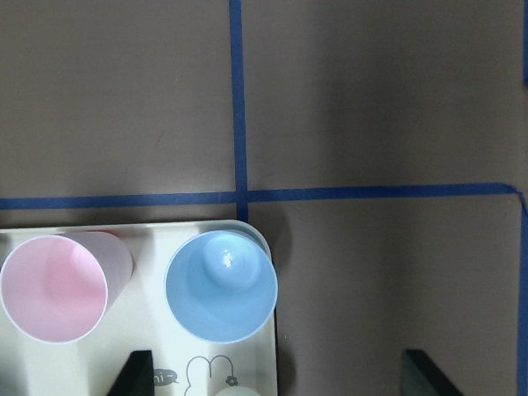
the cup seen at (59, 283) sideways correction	17 cm to the left
